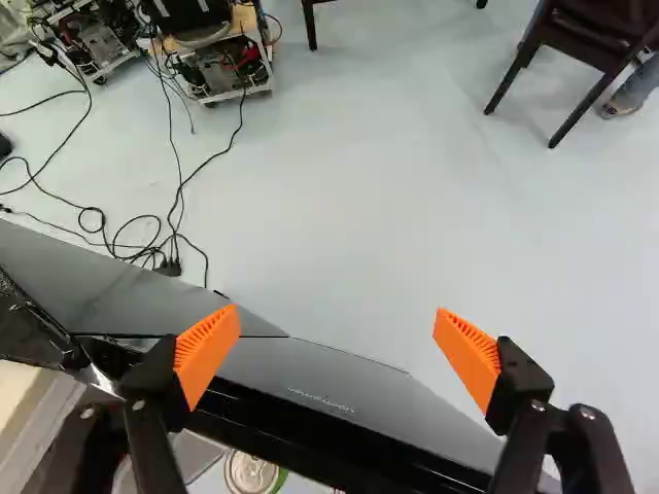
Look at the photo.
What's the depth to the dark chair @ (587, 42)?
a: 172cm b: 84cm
b: 84cm
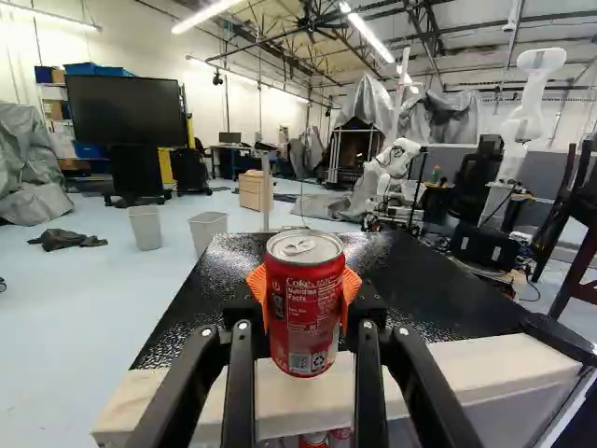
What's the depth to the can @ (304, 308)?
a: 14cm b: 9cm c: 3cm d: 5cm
a: 14cm
